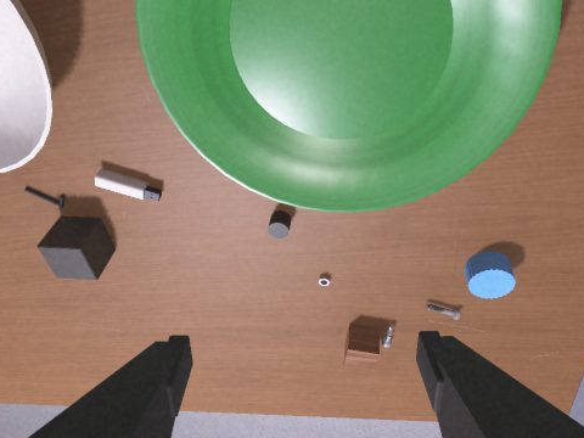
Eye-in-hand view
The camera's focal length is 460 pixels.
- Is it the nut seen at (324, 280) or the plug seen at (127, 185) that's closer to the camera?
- The plug.
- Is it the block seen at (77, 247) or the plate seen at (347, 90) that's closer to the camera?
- The plate.
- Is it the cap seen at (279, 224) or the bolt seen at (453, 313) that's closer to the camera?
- The cap.
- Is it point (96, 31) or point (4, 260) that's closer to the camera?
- Point (96, 31).
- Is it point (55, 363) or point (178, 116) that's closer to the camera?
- Point (178, 116).
